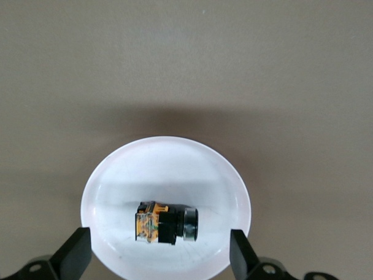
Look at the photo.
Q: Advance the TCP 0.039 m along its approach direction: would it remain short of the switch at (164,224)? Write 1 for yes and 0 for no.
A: 1
